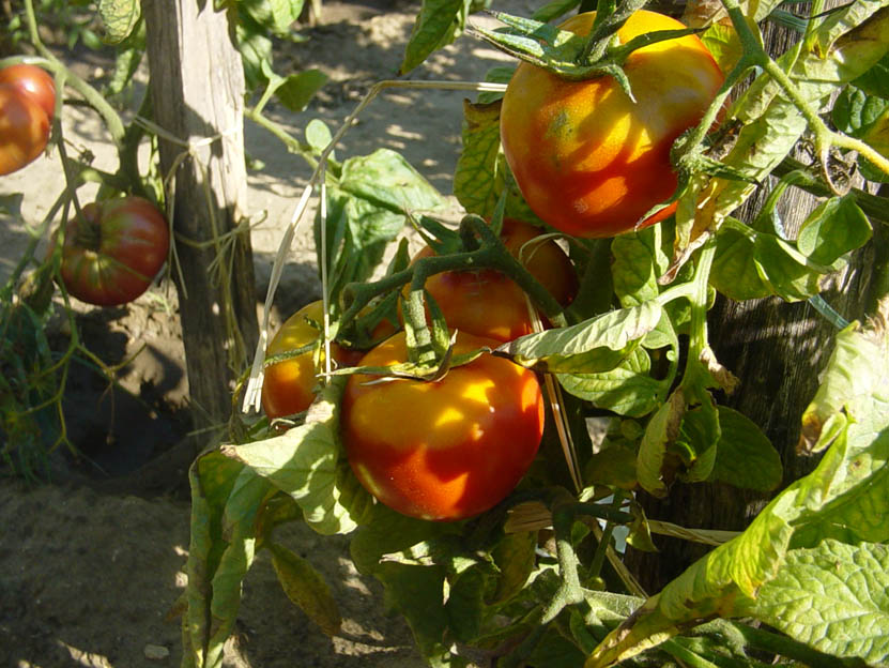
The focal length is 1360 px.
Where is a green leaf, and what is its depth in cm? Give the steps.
Location: (587, 340)
Opposite edges: (515, 360), (658, 319)
Span in pixels = √((658 − 515)² + (360 − 319)²) = 149 px
Physical span ≈ 5.4 cm
Distance = focal length × physical span / span in pixels = 1360 × 5.4 / 149 = 49.3 cm
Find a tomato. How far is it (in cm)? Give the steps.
Location: (606, 130)
Opposite edges: (529, 205), (700, 40)
Span in pixels = √((700 − 529)² + (205 − 40)²) = 238 px
Physical span ≈ 8.5 cm
Distance = focal length × physical span / span in pixels = 1360 × 8.5 / 238 = 48.6 cm
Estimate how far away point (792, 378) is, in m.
0.63
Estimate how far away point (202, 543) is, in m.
0.59
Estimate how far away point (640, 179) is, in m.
0.49
